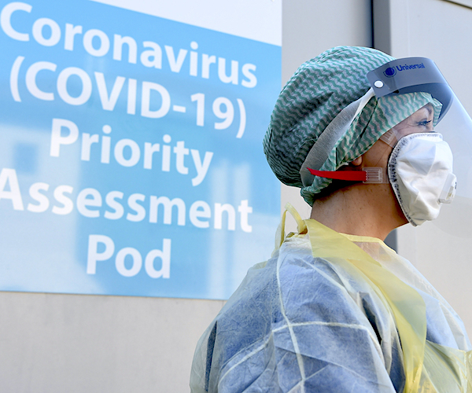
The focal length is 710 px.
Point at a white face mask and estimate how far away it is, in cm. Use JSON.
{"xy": [422, 175], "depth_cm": 102.0}
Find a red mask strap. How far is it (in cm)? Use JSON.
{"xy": [341, 174], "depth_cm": 101.3}
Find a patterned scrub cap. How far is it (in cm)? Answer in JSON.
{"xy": [324, 106], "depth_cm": 103.8}
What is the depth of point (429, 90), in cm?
103.7
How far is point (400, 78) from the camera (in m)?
1.005
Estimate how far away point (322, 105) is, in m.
1.043
